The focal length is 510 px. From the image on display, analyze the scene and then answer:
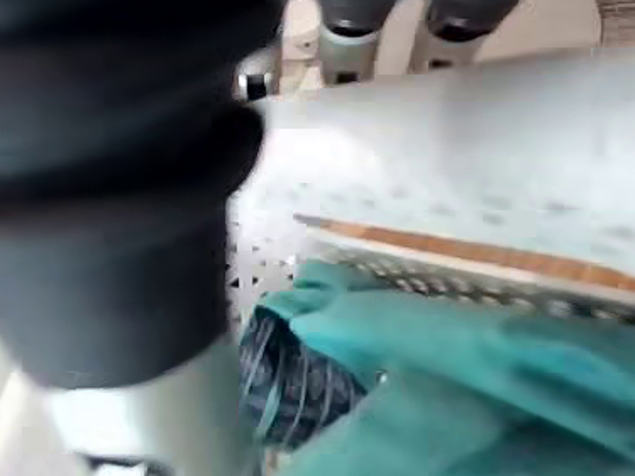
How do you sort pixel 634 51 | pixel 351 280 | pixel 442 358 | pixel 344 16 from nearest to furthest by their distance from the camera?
pixel 634 51
pixel 344 16
pixel 442 358
pixel 351 280

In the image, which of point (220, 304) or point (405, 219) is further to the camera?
point (405, 219)

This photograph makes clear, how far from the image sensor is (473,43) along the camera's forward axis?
4.68 inches

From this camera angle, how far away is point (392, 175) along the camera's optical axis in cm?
12.3

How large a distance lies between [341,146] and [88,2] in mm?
93

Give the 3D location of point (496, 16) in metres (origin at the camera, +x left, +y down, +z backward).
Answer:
(-0.035, -0.043, -0.098)

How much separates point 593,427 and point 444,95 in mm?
86

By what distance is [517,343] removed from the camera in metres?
0.138

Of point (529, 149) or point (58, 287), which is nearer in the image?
point (58, 287)

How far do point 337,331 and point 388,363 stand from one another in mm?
26

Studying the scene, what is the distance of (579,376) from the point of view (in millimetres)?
129

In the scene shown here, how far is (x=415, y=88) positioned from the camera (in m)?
0.112

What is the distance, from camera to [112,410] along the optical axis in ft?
0.217

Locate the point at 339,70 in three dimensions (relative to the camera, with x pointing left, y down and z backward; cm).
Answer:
(-0.6, -4.7, -14.0)

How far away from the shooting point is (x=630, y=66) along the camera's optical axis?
78 mm

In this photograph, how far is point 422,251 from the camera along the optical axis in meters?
0.149

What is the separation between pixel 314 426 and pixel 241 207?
0.099 meters
